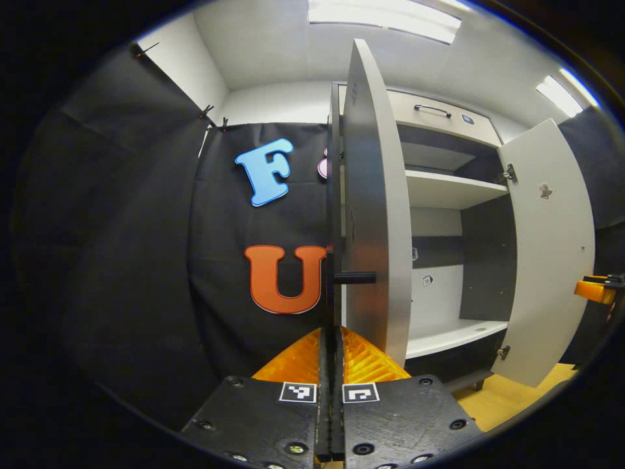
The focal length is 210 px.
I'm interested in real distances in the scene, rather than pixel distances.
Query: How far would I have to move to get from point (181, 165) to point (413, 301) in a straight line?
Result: roughly 94.1 cm
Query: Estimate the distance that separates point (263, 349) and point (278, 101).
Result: roughly 164.7 cm
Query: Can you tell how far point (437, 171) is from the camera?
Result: roughly 57.7 cm
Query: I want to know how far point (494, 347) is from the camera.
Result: roughly 31.6 cm
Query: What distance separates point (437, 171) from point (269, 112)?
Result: roughly 119.5 cm
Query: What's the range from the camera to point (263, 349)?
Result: roughly 58.3 cm
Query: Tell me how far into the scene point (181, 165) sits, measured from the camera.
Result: roughly 59.3 cm
